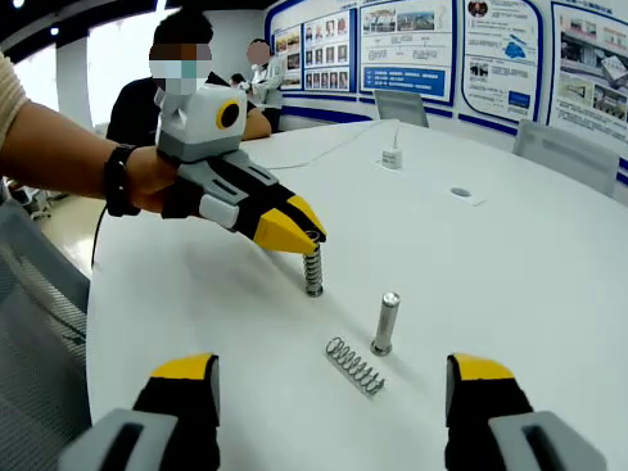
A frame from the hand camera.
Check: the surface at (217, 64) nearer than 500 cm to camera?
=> Yes.
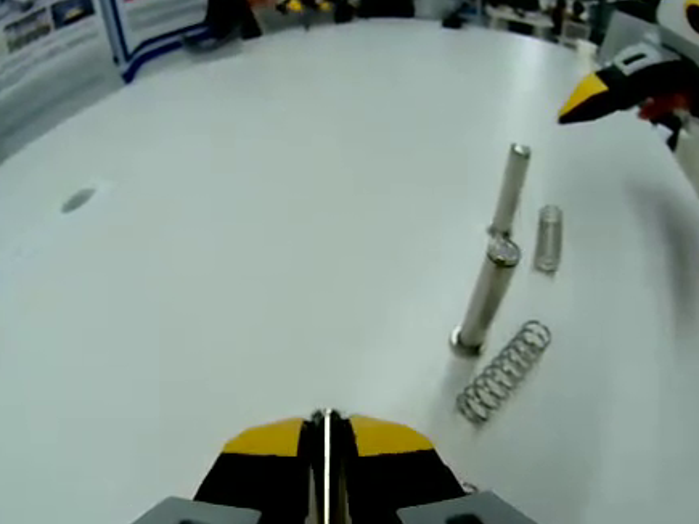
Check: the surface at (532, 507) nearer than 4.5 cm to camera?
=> No.
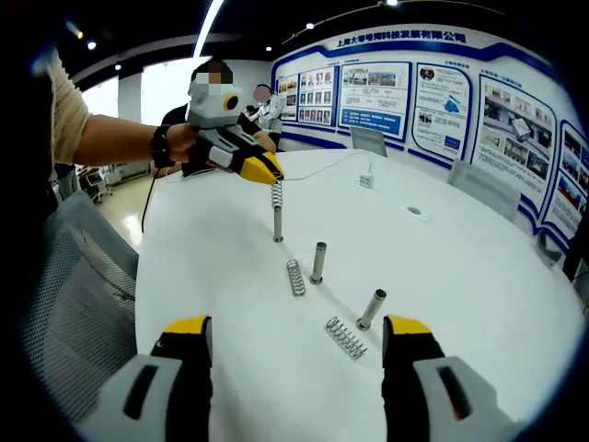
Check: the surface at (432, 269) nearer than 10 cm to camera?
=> No.
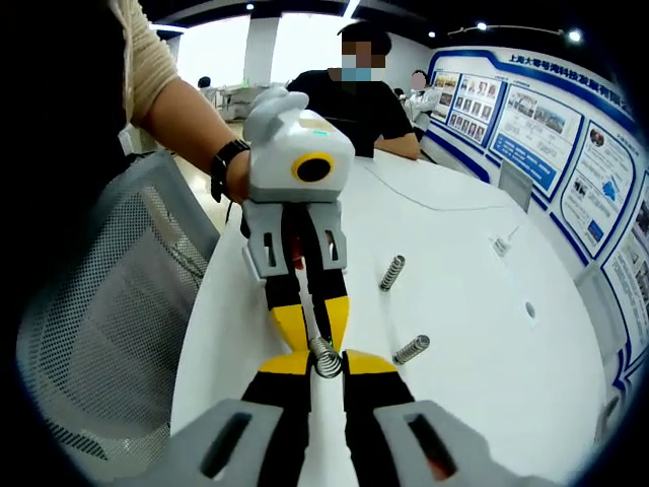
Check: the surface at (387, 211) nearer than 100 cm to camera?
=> Yes.
